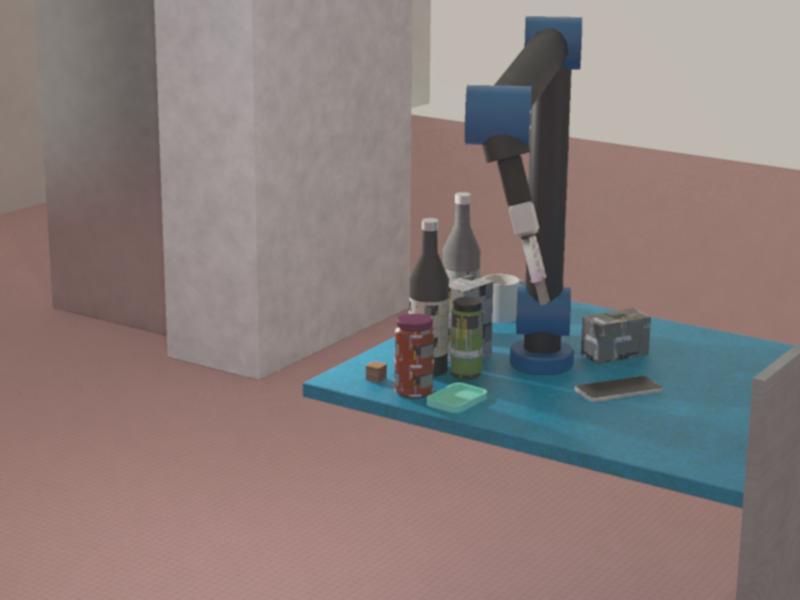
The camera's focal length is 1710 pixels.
**How much further away from here is the mug at x=504, y=297 than point x=530, y=256?**
0.84 m

**how far the block at x=376, y=372 from point x=486, y=293**
0.28 m

**Camera-to-box at x=615, y=335 range?**
3.35 m

**camera to the phone at x=618, y=388 distance pls**
3.20 m

**Depth to the block at x=376, y=372, please.**
3.24 m

**Let me check the distance from the mug at x=504, y=297 to the box at x=615, y=335.**
0.31 m

**What's the camera depth reading for point x=782, y=567?**
2.95 m

**Estimate, in the real 3D scene, the distance from the phone at x=618, y=388 to point x=530, y=256.**
0.57 m

